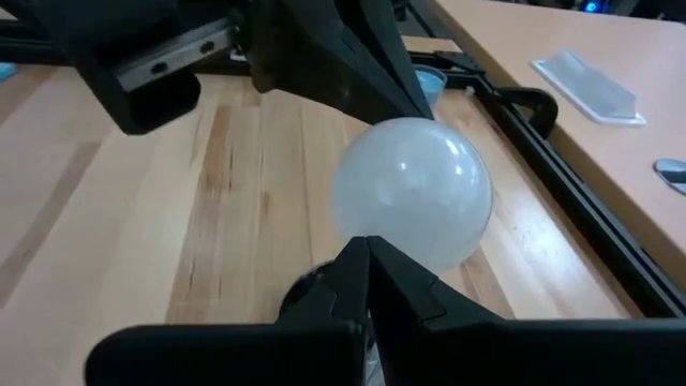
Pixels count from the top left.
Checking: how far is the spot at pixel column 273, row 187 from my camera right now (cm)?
~30.1 cm

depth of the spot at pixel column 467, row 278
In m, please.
~0.259 m

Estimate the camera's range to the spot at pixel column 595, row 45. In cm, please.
~68.5 cm

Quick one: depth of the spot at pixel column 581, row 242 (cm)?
~30.0 cm

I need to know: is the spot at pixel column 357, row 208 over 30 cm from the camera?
no

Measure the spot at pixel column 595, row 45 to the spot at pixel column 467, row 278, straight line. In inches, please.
~27.1 in

